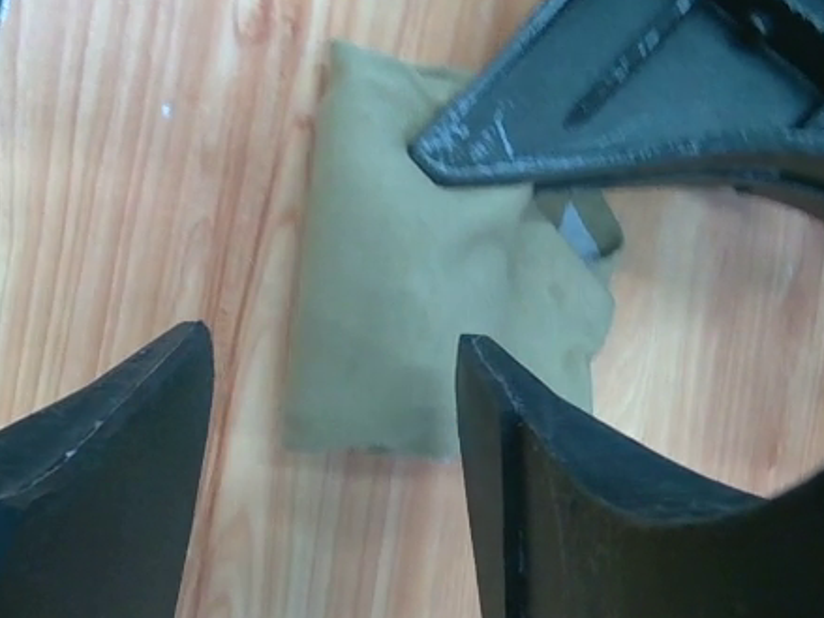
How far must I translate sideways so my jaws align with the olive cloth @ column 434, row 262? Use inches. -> Right by 1.0 inches
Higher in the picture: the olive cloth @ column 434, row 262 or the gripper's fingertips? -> The olive cloth @ column 434, row 262
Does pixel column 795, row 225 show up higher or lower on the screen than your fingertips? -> Higher
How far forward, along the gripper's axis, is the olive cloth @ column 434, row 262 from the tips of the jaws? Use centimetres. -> 5.7 centimetres
